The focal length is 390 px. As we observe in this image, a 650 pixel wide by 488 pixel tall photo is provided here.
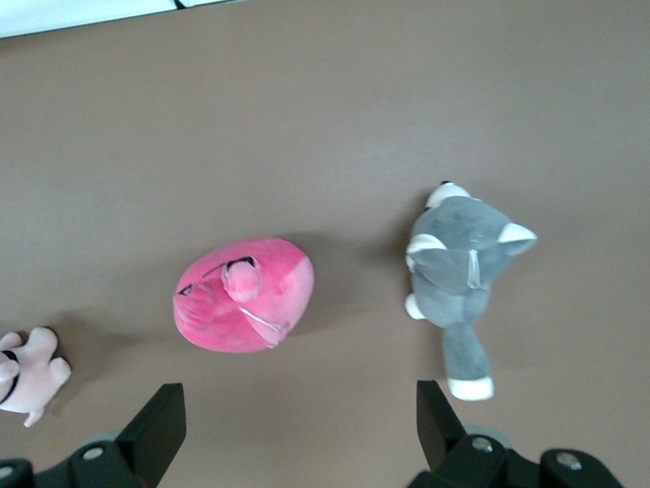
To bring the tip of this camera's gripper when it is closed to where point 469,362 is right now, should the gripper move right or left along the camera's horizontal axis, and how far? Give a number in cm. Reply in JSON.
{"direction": "right", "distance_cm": 18.9}

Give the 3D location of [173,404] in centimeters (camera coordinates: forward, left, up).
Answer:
(13.6, 5.4, -5.5)

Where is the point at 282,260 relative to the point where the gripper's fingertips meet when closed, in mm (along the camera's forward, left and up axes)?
(297, 41, 42)

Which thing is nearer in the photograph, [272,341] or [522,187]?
[272,341]

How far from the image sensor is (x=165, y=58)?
0.571m

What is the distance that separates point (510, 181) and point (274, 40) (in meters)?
0.399

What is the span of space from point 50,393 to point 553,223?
0.801 metres

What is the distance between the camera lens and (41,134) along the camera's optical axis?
58.7 centimetres

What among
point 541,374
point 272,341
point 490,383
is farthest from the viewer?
point 541,374

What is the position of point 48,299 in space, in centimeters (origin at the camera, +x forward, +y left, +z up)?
(61.3, 44.0, -8.5)

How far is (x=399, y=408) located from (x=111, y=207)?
0.543 meters

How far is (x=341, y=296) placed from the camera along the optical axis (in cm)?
59.9

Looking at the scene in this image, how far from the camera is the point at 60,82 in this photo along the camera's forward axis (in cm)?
57.9

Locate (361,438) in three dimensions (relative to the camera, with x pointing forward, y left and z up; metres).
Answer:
(0.624, -0.054, -0.308)

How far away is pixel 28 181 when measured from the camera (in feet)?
1.951

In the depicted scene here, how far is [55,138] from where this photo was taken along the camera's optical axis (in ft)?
1.926

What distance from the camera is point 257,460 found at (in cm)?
63.2

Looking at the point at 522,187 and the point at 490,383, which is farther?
the point at 522,187

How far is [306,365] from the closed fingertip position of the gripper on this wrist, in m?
0.467

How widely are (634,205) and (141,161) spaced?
2.404 feet

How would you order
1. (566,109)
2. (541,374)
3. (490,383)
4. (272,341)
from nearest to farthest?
1. (272,341)
2. (490,383)
3. (566,109)
4. (541,374)

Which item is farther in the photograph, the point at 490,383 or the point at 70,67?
the point at 70,67

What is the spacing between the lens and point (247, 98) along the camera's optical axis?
0.572 meters

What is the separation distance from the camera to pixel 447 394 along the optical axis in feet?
2.008

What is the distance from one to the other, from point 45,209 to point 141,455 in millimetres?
626

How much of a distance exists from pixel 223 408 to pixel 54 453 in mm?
297

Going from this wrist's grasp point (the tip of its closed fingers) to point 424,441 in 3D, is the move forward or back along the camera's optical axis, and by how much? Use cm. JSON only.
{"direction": "back", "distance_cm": 2.6}
